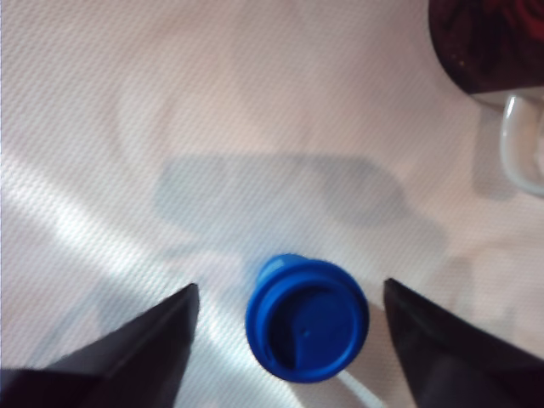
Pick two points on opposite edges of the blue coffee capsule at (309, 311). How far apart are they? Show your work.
True span ≈ 3.3 cm
Edge pixels: (287, 380), (326, 261)
Apparent span = √((326 − 287)² + (380 − 261)²) = 125 px
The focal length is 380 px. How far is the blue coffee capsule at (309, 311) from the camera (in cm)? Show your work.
Depth = focal length × true span ÷ apparent span = 380 × 3.3 ÷ 125 = 10.0 cm
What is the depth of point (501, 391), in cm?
7.2
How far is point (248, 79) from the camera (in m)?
0.139
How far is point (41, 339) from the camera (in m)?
0.141
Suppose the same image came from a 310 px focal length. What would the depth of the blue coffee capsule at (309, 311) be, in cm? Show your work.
Depth = focal length × true span ÷ apparent span = 310 × 3.3 ÷ 125 = 8.2 cm
